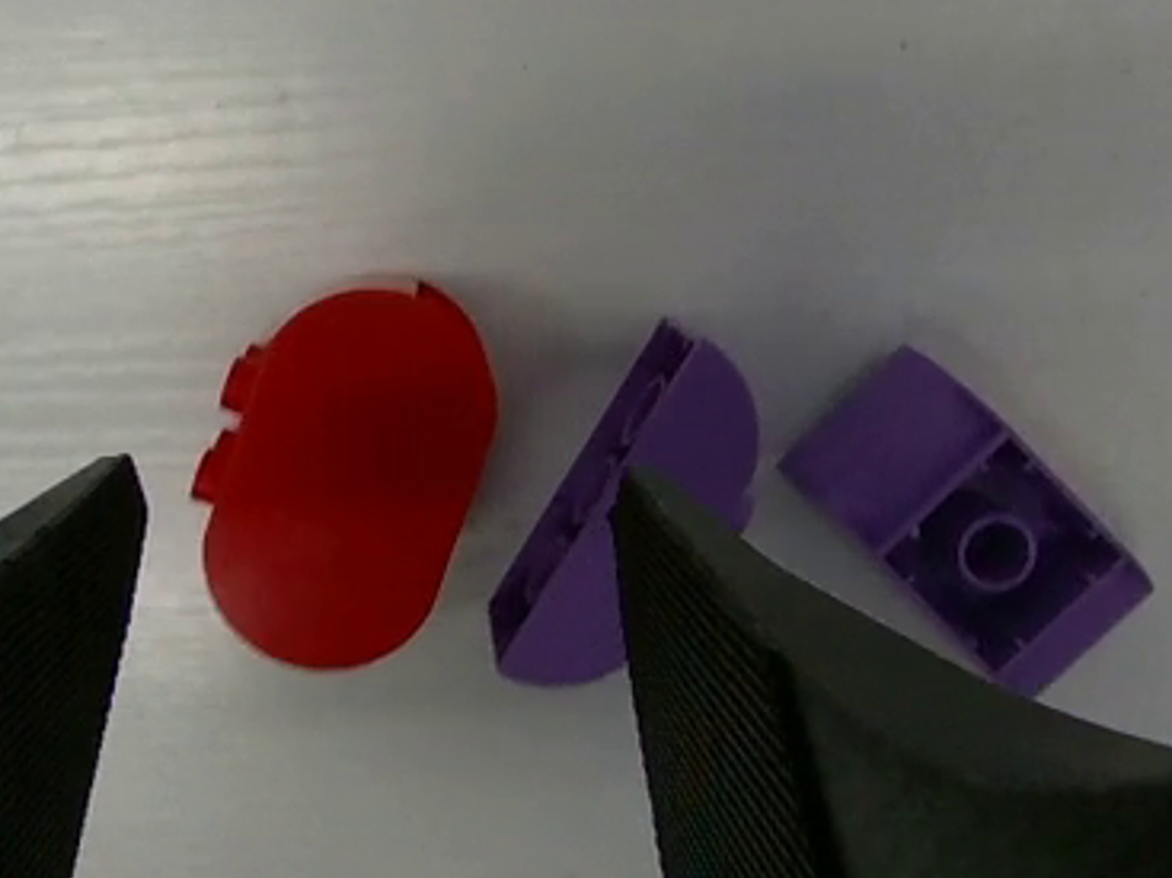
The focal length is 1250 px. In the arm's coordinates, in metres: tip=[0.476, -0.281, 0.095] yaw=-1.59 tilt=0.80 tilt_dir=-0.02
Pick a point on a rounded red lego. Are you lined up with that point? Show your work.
Rounded red lego: pixel (343, 483)
Where the gripper would land if lowered vertically: (382, 428)
Offset right in the image ≈ -0.006 m
Offset up in the image ≈ -0.009 m
Image right, in the arm's axes = (cos(yaw), sin(yaw)) = (cos(-1.59), sin(-1.59)) = (-0.019, -1.000)
Image up, in the arm's axes = (-sin(yaw), cos(yaw)) = (1.000, -0.019)
Move = offset right × image right + offset up × image up = -0.006 × (-0.019, -1.000) + (-0.009) × (1.000, -0.019) = (-0.009, 0.006) m
New position = tip + move = (0.476, -0.281) + (-0.009, 0.006) = (0.467, -0.275) m
Length of the move = √((-0.009)² + 0.006²) = 0.011 m
Lined up (within 0.02 m)? 0.011 < 0.02, so yes
